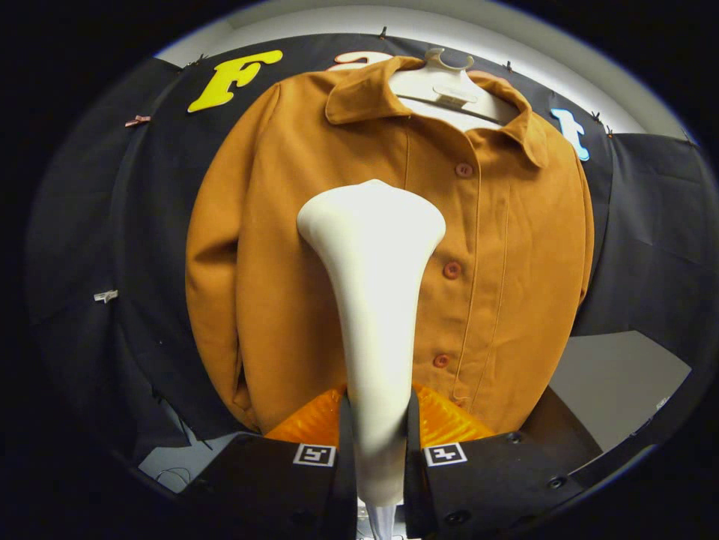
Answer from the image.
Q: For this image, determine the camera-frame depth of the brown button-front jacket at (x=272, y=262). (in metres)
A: I'd say 0.192 metres.
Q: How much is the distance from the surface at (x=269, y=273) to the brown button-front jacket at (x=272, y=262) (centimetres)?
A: Around 1.1 centimetres, point to point.
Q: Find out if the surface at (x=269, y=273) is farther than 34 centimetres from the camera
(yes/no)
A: no
